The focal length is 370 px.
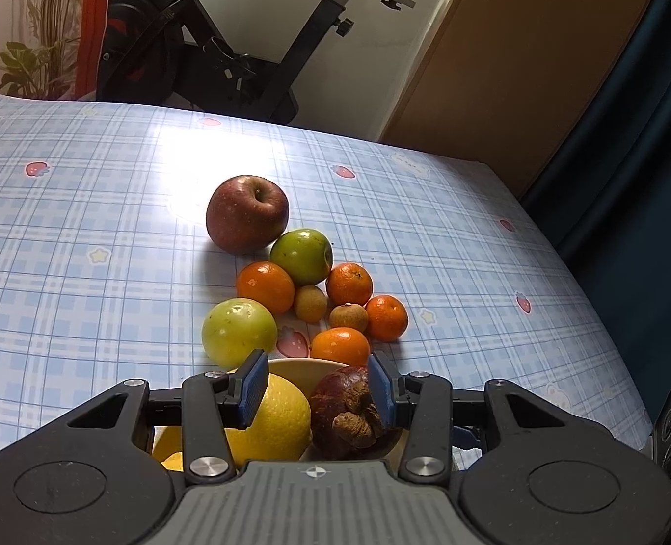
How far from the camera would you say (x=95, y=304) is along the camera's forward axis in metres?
0.220

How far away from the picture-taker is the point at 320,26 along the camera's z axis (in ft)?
2.617

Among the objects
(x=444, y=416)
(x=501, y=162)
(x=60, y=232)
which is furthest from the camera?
(x=501, y=162)

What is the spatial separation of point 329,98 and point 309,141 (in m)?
0.897

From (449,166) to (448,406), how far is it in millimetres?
574

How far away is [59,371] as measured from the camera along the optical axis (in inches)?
7.08

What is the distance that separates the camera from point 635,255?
0.451 meters

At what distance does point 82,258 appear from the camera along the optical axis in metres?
0.235

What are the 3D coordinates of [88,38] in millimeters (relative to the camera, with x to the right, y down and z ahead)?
(-685, -663, 696)

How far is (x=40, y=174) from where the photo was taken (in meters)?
0.265

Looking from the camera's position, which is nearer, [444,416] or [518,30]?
[444,416]

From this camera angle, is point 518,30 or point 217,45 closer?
point 518,30

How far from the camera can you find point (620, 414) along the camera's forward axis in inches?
13.58

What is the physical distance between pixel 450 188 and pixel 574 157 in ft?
1.065

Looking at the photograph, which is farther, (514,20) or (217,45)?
(217,45)

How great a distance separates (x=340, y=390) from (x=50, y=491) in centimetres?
16.3

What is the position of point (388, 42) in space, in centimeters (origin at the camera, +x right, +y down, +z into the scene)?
(18.5, -77.0, 104.9)

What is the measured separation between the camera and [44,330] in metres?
0.190

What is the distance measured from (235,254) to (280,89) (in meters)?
0.819

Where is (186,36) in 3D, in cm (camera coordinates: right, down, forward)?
(-45.2, -73.2, 89.2)

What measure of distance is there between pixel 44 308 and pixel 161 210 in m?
0.136

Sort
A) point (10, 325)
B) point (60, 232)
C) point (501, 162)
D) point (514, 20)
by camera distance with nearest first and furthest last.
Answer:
point (10, 325) → point (60, 232) → point (514, 20) → point (501, 162)

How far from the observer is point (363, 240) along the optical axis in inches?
14.47
